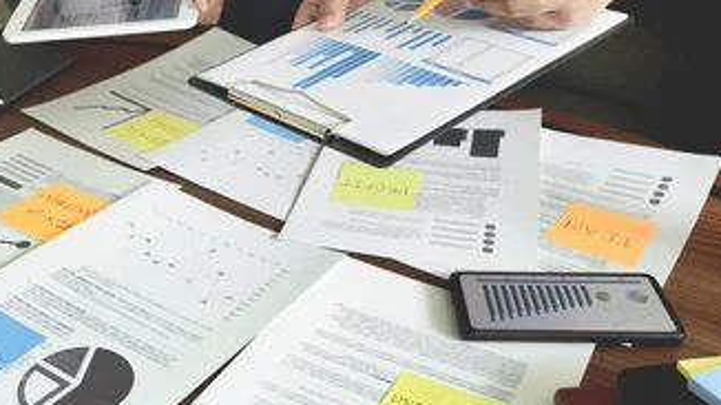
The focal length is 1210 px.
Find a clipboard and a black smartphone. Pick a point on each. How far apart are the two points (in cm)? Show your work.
Clipboard: at (335, 118), depth ≈ 87.4 cm
Black smartphone: at (565, 308), depth ≈ 79.0 cm
Gap across the image ≈ 19.3 cm
Depth gap = 87.4 - 79.0 = 8.4 cm
Distance = sqrt(gap across the image^2 + depth gap^2) = sqrt(19.3^2 + 8.4^2) = 21.0 cm
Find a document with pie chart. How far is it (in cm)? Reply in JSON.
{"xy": [96, 333], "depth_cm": 77.4}
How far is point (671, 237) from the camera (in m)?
0.88
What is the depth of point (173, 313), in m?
0.79
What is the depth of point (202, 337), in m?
0.77
